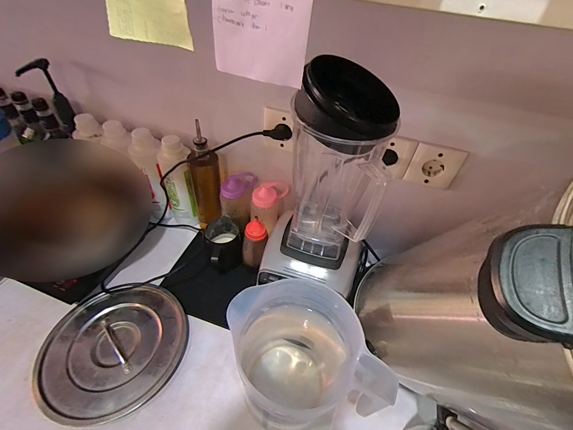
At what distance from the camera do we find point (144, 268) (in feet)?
2.410

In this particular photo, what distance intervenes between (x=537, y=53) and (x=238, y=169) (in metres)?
0.610

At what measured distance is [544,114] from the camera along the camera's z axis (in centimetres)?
49.2

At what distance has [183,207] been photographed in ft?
2.529

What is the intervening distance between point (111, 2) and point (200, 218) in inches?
24.43

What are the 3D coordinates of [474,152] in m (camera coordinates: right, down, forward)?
(0.337, -0.112, 0.519)

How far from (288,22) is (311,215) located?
1.324 feet

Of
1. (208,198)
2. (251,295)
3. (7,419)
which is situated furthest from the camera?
(208,198)

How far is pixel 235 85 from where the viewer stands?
572 millimetres

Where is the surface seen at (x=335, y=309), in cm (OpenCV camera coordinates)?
(7.4, 14.3, 43.8)

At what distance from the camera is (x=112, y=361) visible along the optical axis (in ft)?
1.858

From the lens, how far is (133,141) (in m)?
0.684

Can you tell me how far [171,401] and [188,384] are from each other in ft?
0.123

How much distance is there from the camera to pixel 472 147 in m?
0.527

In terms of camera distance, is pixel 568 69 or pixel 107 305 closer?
pixel 568 69

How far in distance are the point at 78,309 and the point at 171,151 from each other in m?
0.402

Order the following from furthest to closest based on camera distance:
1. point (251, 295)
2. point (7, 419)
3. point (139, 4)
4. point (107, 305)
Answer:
point (107, 305) > point (7, 419) > point (251, 295) > point (139, 4)

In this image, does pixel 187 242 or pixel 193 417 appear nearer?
pixel 193 417

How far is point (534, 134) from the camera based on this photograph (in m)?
0.507

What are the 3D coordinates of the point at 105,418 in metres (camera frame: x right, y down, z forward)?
(-0.315, 0.354, 0.503)

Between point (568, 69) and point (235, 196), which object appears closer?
point (568, 69)

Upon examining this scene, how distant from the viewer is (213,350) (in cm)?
60.1

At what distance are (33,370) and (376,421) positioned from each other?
65.2 centimetres
